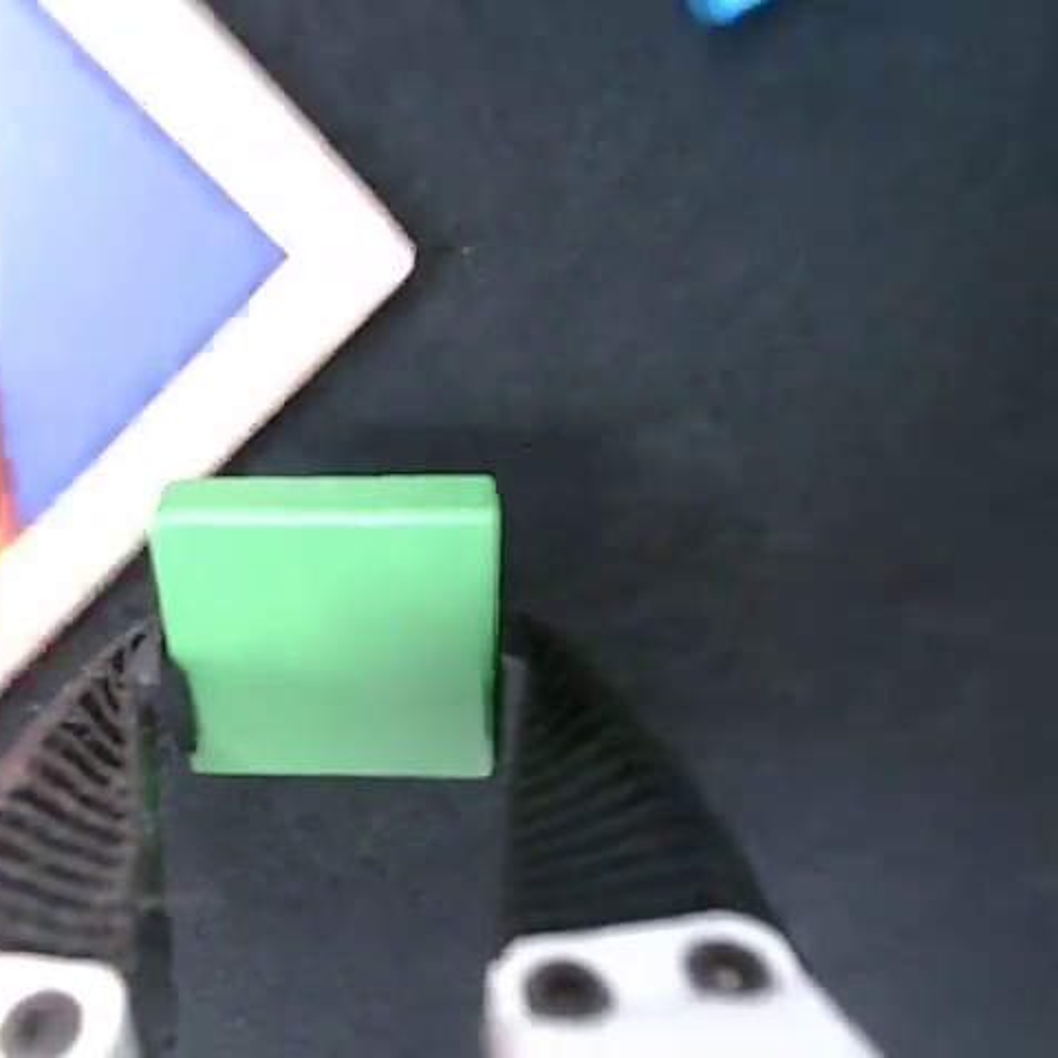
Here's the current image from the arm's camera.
the green square at (329,605) camera distance - 113mm
width of the green square at (329,605) in scene - 38mm
